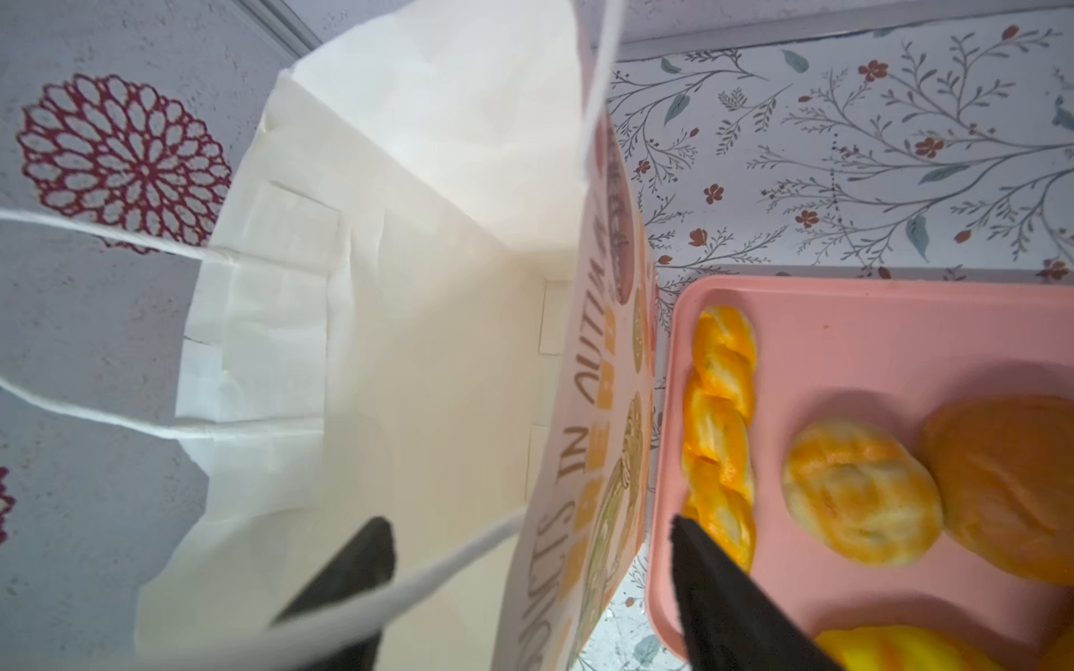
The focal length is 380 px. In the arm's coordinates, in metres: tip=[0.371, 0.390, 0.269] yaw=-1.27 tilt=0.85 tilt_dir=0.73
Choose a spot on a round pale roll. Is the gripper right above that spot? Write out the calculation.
Round pale roll: pixel (859, 490)
Going straight down, the gripper lands at: (654, 472)
Gap right in the picture ≈ 0.121 m
Gap up in the picture ≈ -0.004 m
Picture right, in the arm's axes = (cos(yaw), sin(yaw)) = (cos(-1.27), sin(-1.27)) = (0.296, -0.955)
Picture up, in the arm's axes = (-sin(yaw), cos(yaw)) = (0.955, 0.296)
Move = gap right * picture right + gap up * picture up = 0.121 * (0.296, -0.955) + (-0.004) * (0.955, 0.296) = (0.032, -0.117) m
Target = tip + move = (0.371, 0.390) + (0.032, -0.117) = (0.403, 0.273) m
Distance to move = sqrt(0.032^2 + (-0.117)^2) = 0.121 m
Lined up (within 0.02 m)? 0.121 >= 0.02, so no
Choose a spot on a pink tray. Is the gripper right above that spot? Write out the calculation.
Pink tray: pixel (874, 353)
Going straight down, the gripper lands at: (654, 472)
Gap right in the picture ≈ 0.157 m
Gap up in the picture ≈ 0.079 m
Picture right, in the arm's axes = (cos(yaw), sin(yaw)) = (cos(-1.27), sin(-1.27)) = (0.296, -0.955)
Picture up, in the arm's axes = (-sin(yaw), cos(yaw)) = (0.955, 0.296)
Move = gap right * picture right + gap up * picture up = 0.157 * (0.296, -0.955) + 0.079 * (0.955, 0.296) = (0.122, -0.127) m
Target = tip + move = (0.371, 0.390) + (0.122, -0.127) = (0.493, 0.263) m
Distance to move = sqrt(0.122^2 + (-0.127)^2) = 0.176 m
Lined up (within 0.02 m)? 0.176 >= 0.02, so no
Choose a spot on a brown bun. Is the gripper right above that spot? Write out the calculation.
Brown bun: pixel (971, 459)
Going straight down, the gripper lands at: (654, 472)
Gap right in the picture ≈ 0.178 m
Gap up in the picture ≈ 0.013 m
Picture right, in the arm's axes = (cos(yaw), sin(yaw)) = (cos(-1.27), sin(-1.27)) = (0.296, -0.955)
Picture up, in the arm's axes = (-sin(yaw), cos(yaw)) = (0.955, 0.296)
Move = gap right * picture right + gap up * picture up = 0.178 * (0.296, -0.955) + 0.013 * (0.955, 0.296) = (0.065, -0.166) m
Target = tip + move = (0.371, 0.390) + (0.065, -0.166) = (0.436, 0.224) m
Distance to move = sqrt(0.065^2 + (-0.166)^2) = 0.178 m
Lined up (within 0.02 m)? 0.178 >= 0.02, so no
